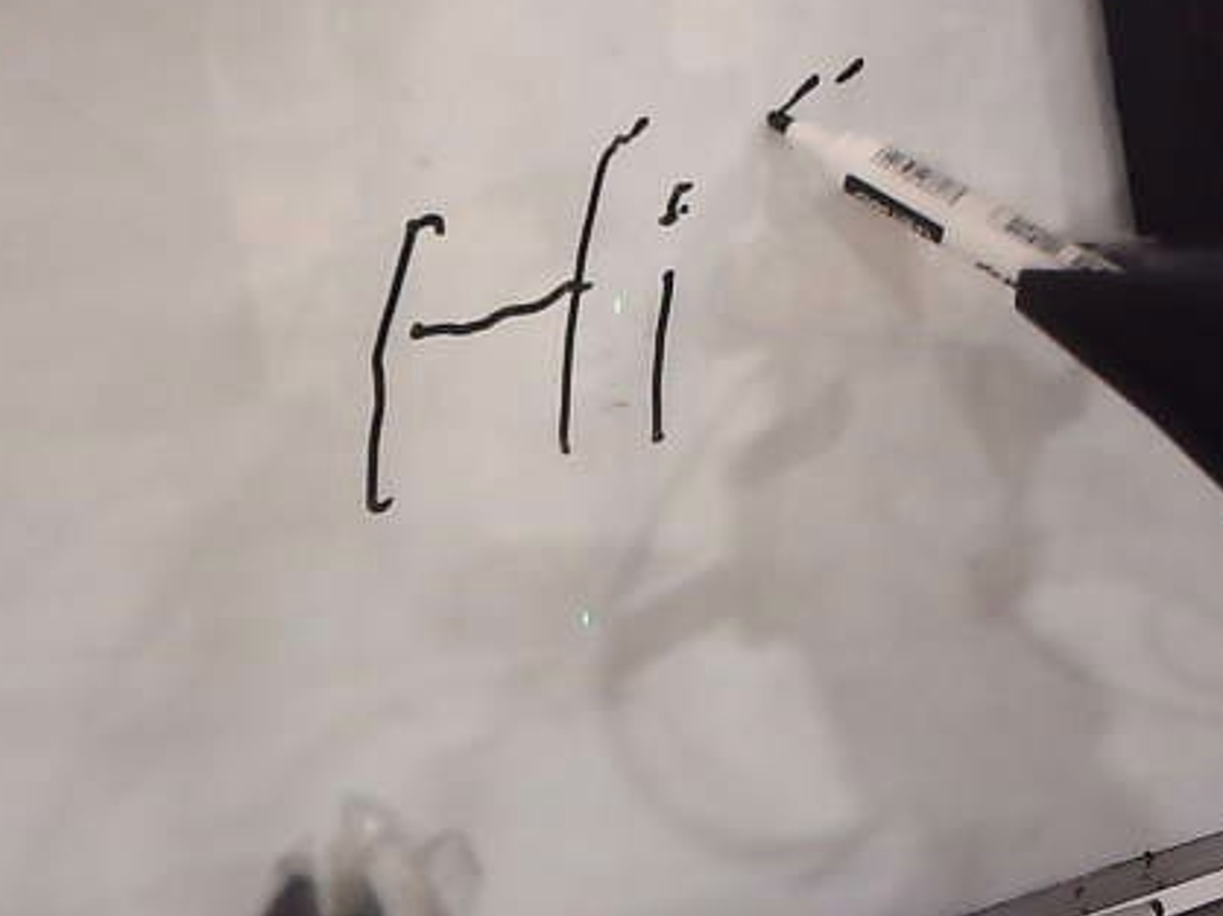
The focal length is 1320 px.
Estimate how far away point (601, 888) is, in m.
0.408
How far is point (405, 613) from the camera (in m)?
0.348
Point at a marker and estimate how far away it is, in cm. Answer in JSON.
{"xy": [1005, 244], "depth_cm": 30.9}
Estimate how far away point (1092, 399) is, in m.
0.435
